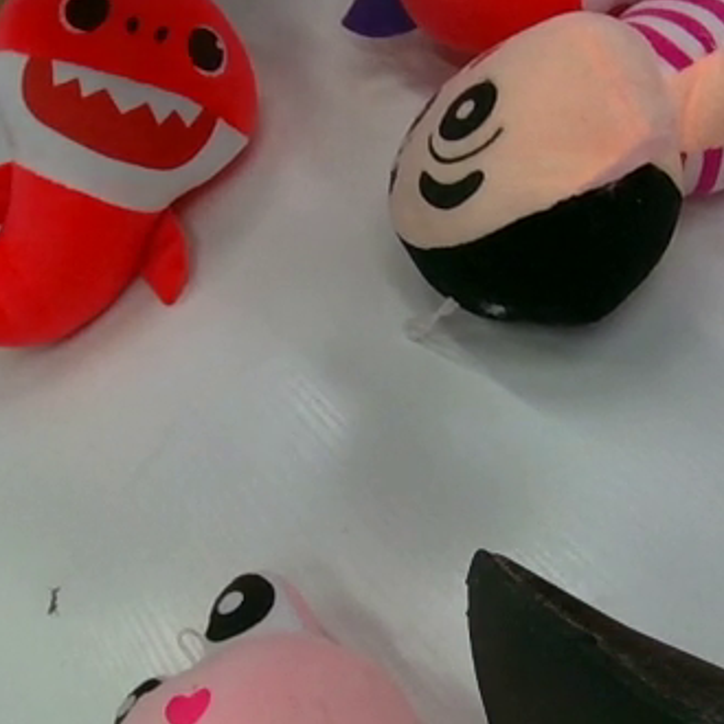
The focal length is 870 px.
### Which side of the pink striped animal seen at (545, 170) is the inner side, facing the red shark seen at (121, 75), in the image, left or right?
left

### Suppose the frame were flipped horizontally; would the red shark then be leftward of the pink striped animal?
no

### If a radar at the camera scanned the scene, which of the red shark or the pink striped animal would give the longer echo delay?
the red shark

